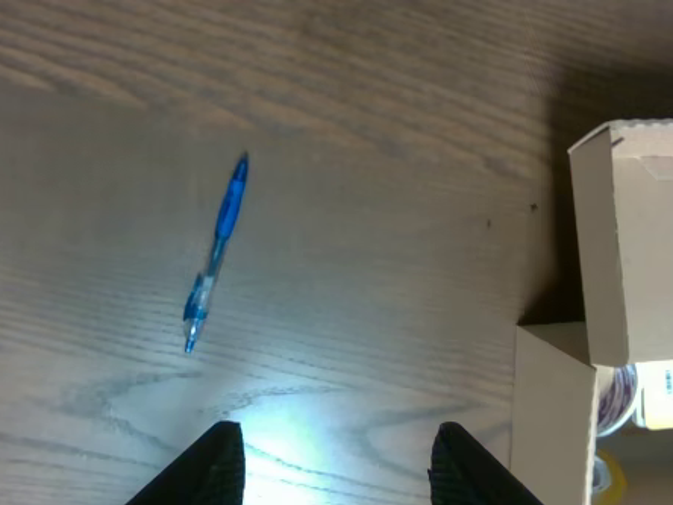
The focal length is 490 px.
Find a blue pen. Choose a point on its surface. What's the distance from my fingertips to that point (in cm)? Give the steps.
Where the fingertips would meet: at (328, 448), depth ~ 9.5 cm
Blue pen: at (219, 258), depth ~ 35.2 cm
Forward = object depth - fingertip depth = 35.2 - 9.5 = 25.7 cm
Right of the fingertips ~ -8.1 cm
Down from the fingertips ~ -4.5 cm
Distance = sqrt(forward**2 + right**2 + down**2) = sqrt(25.7**2 + (-8.1)**2 + (-4.5)**2) = 27.3 cm
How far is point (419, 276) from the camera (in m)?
0.375
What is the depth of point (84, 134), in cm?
32.8
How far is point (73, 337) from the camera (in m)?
0.350
